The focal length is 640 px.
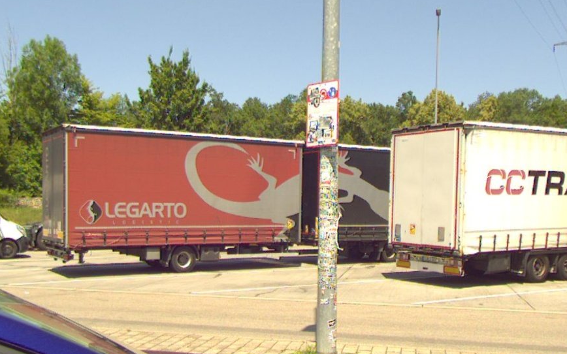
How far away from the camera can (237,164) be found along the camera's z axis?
2000 centimetres

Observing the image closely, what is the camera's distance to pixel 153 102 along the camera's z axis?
43.9m

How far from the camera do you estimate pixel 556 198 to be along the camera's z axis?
60.0ft

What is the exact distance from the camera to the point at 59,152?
55.9 ft

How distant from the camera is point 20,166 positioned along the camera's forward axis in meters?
39.7

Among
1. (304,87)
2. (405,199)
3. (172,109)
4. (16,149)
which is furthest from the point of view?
(172,109)

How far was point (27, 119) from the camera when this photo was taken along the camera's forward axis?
40.7 metres

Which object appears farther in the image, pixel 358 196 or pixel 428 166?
pixel 358 196

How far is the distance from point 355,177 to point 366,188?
657 mm

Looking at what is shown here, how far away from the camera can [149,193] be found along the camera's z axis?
18337 mm

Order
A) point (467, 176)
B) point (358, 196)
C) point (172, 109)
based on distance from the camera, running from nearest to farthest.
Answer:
point (467, 176) → point (358, 196) → point (172, 109)

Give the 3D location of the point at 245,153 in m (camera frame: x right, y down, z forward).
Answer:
(-1.20, -0.69, 20.16)

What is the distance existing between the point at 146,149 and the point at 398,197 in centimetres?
718

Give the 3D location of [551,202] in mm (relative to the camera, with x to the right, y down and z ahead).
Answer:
(7328, 718, 18214)

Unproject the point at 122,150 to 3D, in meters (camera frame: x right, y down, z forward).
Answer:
(-4.54, -0.71, 17.95)

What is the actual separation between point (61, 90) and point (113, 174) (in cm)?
2562

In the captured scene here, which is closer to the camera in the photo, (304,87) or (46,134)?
(304,87)

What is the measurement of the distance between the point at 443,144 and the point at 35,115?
30563mm

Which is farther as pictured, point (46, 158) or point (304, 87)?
point (46, 158)

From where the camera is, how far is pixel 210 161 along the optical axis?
19.5 metres

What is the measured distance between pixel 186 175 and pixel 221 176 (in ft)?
3.90

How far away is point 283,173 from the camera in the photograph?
2093cm

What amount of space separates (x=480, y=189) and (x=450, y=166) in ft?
3.65
